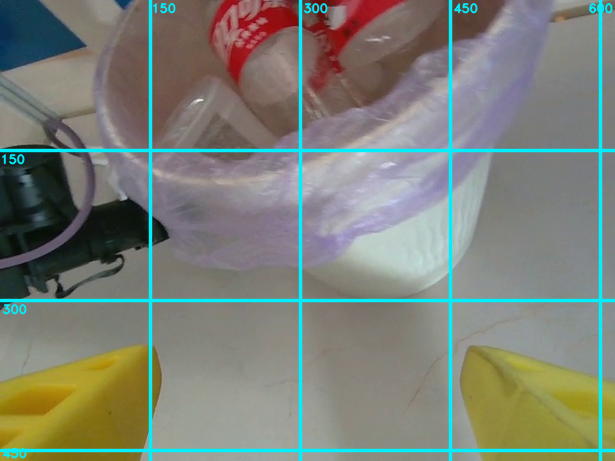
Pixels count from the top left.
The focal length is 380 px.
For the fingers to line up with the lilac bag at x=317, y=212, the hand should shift 3 mm to the right.
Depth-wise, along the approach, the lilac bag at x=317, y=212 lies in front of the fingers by 74 mm.
